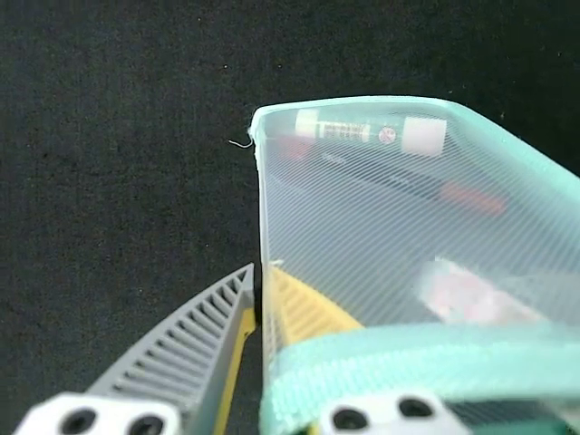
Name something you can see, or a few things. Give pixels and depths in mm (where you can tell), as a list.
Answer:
- pale block (459, 289)
- white labelled tube (360, 130): 238 mm

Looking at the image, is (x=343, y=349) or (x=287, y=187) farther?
(x=287, y=187)

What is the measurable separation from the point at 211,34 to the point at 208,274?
154 millimetres

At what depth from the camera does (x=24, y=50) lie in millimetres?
280

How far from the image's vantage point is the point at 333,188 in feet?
0.76

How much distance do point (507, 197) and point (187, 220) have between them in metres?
0.19

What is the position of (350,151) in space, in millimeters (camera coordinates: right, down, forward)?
(35, -38, 238)

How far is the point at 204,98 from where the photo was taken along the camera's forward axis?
0.27 meters

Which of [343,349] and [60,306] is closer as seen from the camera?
[343,349]

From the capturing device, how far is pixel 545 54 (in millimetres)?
245

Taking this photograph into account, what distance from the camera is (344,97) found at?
0.25 m

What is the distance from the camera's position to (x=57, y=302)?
0.887 feet

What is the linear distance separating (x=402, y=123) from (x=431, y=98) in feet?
0.10

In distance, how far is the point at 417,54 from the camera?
25.3cm

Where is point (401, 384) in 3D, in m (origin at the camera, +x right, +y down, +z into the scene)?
(0.021, 0.032, 0.079)

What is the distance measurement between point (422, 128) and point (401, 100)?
0.080 ft

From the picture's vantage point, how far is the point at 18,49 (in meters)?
0.28
